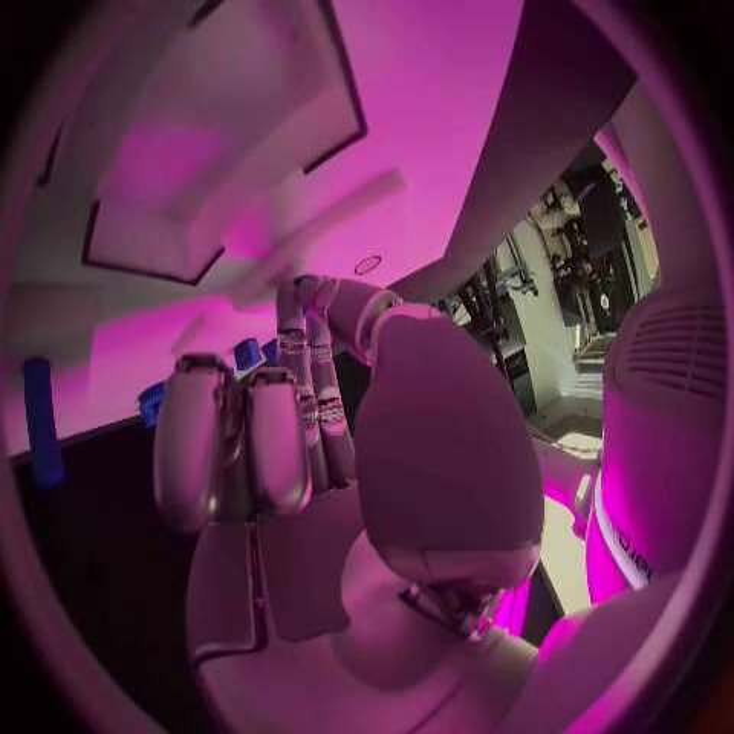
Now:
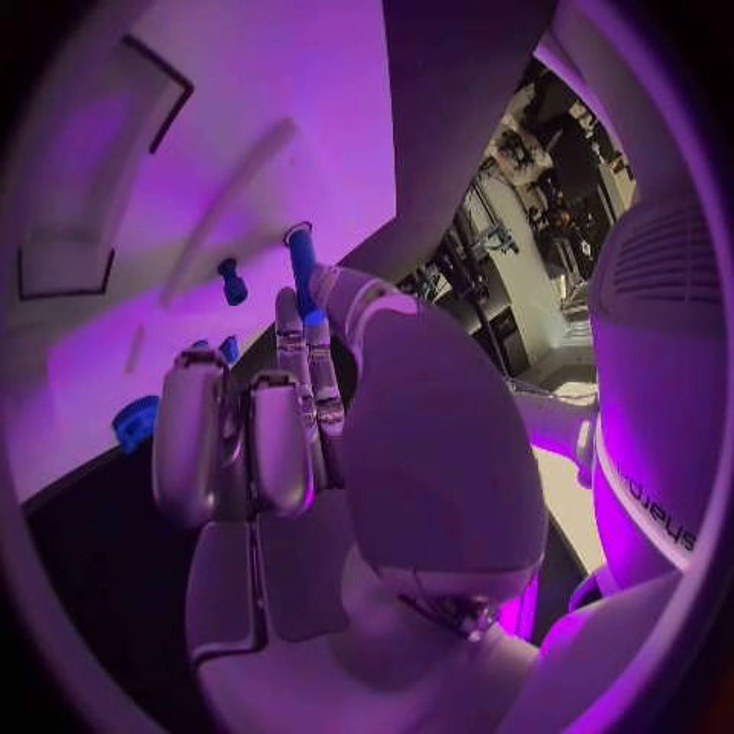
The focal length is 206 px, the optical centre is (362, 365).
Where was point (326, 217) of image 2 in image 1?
[392, 252]
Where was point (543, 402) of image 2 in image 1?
[548, 450]
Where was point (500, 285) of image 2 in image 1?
[517, 325]
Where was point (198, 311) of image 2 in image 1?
[259, 311]
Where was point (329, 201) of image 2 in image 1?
[399, 239]
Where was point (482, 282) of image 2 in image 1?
[503, 324]
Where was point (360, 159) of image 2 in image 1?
[434, 210]
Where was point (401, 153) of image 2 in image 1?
[465, 209]
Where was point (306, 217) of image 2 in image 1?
[379, 252]
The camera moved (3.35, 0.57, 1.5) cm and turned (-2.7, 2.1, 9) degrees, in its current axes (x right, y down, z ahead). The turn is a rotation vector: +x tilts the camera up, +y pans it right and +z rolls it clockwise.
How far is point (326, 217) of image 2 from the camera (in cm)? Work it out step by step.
In image 1: (392, 252)
Lens distortion: too large to triangulate
Estimated depth ~ 14.0 cm
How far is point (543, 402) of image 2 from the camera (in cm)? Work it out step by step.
In image 1: (548, 450)
Lens distortion: too large to triangulate
Estimated depth ~ 34.4 cm
